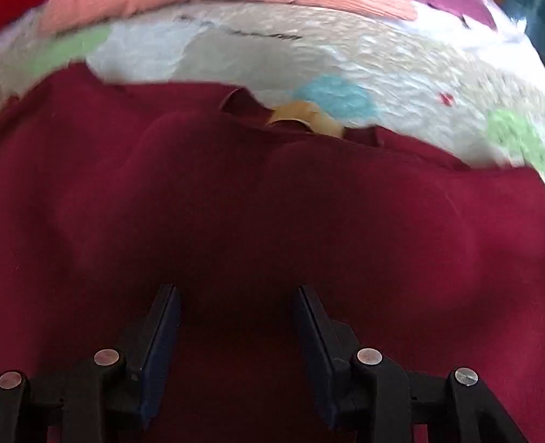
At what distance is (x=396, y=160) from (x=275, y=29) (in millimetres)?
192

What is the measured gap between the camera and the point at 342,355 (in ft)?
0.272

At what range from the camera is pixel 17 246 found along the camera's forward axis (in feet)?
0.385

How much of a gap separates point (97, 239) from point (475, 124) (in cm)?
27.2

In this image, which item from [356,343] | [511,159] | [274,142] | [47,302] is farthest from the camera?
[511,159]

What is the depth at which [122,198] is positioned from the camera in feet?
0.438

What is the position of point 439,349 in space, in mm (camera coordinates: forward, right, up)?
(118, 70, -52)

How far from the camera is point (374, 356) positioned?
0.080 m

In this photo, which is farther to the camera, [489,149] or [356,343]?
[489,149]

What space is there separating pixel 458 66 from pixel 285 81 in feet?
0.670

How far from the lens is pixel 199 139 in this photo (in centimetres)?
15.4

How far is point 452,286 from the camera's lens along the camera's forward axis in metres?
0.131

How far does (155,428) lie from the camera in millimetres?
94

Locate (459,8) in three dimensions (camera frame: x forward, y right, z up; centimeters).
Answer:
(39.0, 31.2, 32.9)

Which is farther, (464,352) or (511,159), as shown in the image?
(511,159)

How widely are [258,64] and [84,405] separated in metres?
0.243

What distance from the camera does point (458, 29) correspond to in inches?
13.91

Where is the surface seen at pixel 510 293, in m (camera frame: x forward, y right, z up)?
(0.131, 0.118, -0.035)

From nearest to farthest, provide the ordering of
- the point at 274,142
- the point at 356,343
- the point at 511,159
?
the point at 356,343 → the point at 274,142 → the point at 511,159

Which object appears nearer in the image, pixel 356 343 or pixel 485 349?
pixel 356 343

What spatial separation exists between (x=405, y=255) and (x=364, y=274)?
2.1 centimetres

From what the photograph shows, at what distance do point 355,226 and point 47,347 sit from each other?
13.5cm

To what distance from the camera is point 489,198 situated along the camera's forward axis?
157mm
